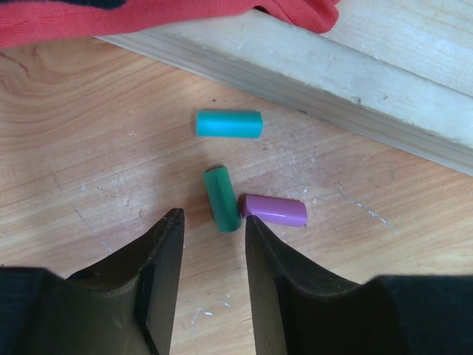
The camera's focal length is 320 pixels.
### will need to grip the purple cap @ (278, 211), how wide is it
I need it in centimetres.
1.2 cm

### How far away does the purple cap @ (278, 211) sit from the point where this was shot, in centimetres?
15.3 cm

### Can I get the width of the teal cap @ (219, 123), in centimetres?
1.2 cm

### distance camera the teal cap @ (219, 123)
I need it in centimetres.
14.5 cm

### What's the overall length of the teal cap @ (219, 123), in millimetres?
30 mm

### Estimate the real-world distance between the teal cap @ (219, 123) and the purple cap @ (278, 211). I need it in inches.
2.0 in

